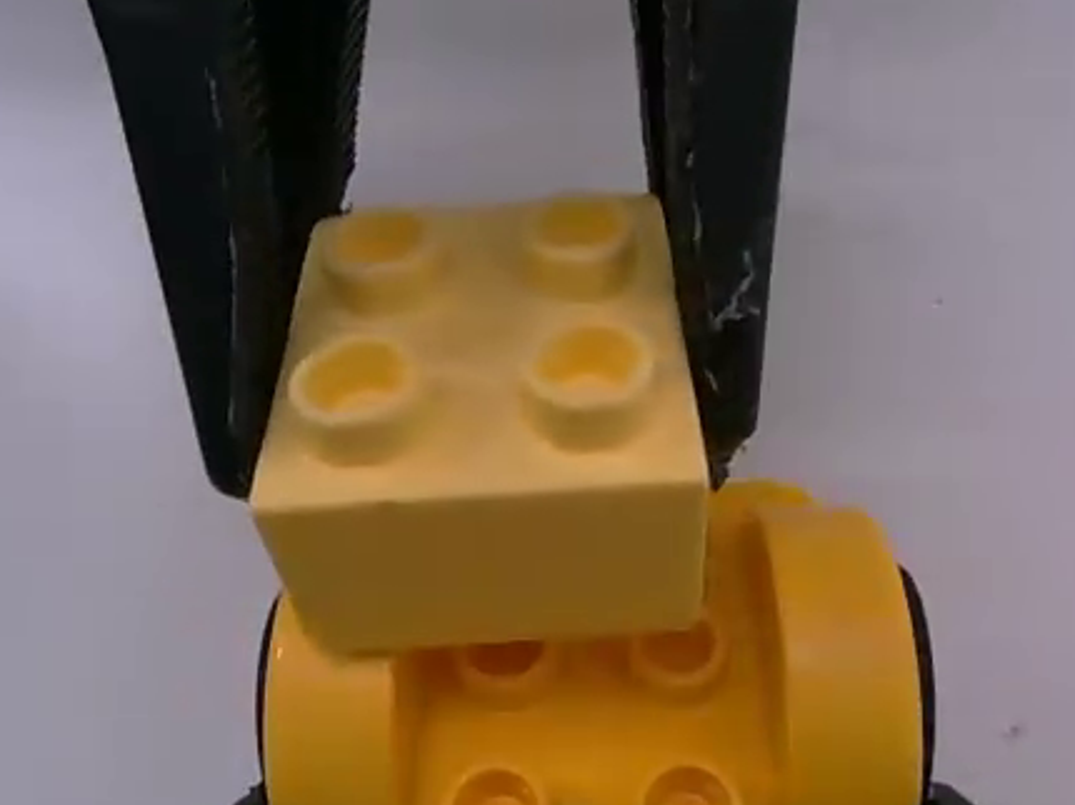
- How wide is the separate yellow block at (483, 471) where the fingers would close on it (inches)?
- 1.3 inches
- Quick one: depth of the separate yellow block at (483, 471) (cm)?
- About 7.3 centimeters from the camera.
